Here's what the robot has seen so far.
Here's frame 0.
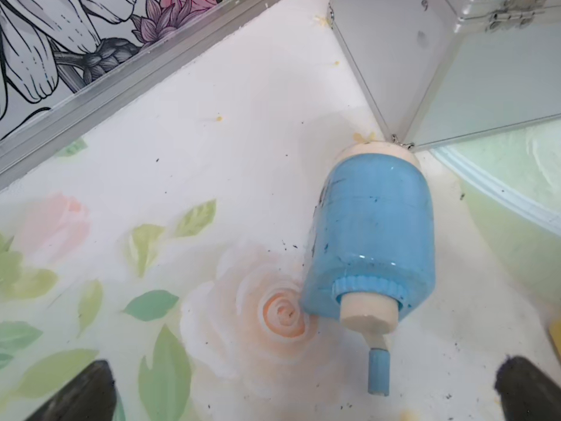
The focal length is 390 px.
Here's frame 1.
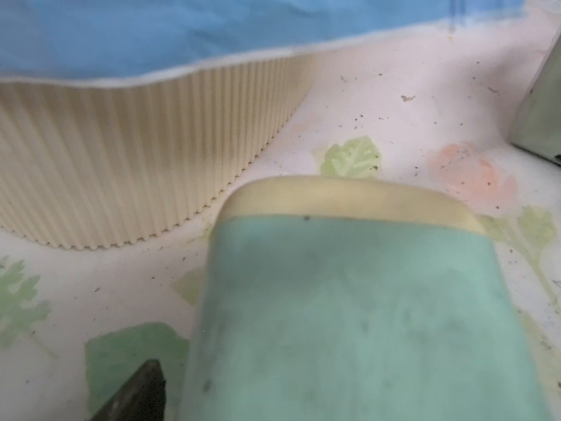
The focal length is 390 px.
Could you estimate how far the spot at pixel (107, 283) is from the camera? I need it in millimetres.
153 mm
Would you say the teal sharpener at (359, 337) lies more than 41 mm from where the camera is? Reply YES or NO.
YES
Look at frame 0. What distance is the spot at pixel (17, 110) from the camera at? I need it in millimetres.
335 mm
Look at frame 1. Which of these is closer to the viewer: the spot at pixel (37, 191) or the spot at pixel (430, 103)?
the spot at pixel (37, 191)
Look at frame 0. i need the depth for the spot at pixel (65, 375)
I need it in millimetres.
225 mm
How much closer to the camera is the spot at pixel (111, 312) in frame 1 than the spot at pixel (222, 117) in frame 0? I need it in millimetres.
158 mm
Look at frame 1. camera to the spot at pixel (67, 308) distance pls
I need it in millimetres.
147 mm
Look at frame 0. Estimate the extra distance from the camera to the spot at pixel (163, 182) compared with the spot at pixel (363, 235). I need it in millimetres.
105 mm
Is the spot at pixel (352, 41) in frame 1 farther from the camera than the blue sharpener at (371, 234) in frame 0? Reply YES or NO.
NO
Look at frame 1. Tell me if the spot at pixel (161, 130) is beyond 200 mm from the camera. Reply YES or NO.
NO
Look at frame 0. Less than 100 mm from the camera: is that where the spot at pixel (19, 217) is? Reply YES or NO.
NO
